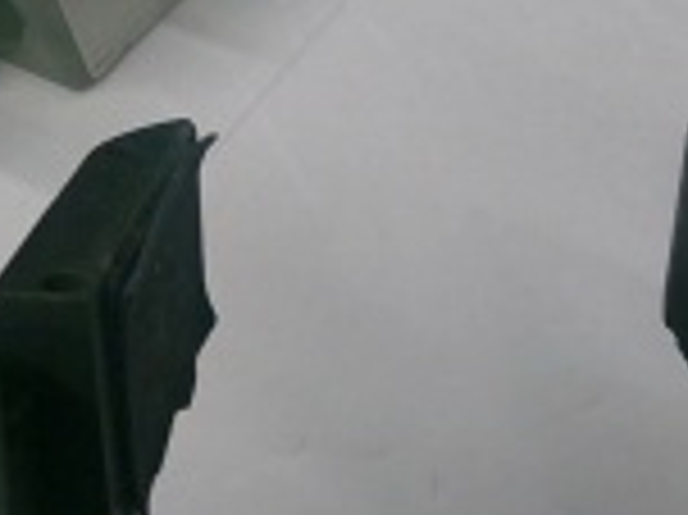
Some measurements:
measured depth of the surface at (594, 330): 17.3 centimeters.
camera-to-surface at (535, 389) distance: 16.8 centimeters.
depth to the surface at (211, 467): 16.8 centimeters.
